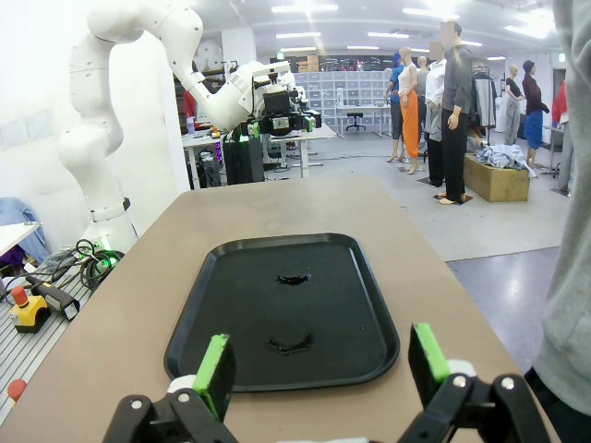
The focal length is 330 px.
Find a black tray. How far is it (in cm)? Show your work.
Pixel: (333, 314)
Edges: (178, 322), (385, 305)
Size in pixels = sqrt((385 - 178)**2 + (322 - 305)**2) = 208 px
Physical size ~ 26.7 cm
Distance = focal length * physical size / size in pixels = 330 * 26.7 / 208 = 42.4 cm
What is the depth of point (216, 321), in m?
0.41
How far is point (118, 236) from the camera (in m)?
0.81
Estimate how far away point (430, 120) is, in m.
3.34
